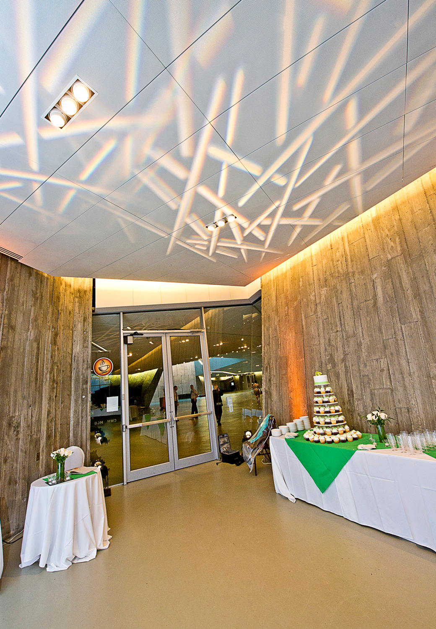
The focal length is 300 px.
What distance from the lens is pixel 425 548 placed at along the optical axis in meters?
2.60

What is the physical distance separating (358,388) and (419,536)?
172cm

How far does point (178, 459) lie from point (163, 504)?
5.54ft

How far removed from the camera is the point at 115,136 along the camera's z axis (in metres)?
2.24

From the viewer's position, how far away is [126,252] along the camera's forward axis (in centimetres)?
402

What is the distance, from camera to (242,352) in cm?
664

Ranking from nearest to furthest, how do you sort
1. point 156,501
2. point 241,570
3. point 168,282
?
point 241,570
point 156,501
point 168,282

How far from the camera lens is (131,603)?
7.48 feet

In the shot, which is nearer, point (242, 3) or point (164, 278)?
point (242, 3)

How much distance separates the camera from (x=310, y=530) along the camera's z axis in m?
3.11

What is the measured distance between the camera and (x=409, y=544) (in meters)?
2.68

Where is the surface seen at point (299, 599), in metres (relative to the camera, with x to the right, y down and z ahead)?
(0.59, 2.07, 2.15)

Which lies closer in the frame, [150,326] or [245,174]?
[245,174]

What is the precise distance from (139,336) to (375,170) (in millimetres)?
4884

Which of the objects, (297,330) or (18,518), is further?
(297,330)

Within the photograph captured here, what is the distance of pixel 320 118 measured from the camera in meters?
2.34

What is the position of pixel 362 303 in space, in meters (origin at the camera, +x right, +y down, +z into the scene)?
(1.99, -0.15, 4.05)

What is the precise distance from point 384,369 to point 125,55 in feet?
13.1

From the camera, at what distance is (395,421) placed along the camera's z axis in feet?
11.7

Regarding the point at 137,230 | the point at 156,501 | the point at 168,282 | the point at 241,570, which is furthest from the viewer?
the point at 168,282

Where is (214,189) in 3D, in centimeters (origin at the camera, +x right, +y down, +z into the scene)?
(-3, -128, 302)

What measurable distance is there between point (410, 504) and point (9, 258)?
522cm

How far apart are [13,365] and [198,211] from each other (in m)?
3.02
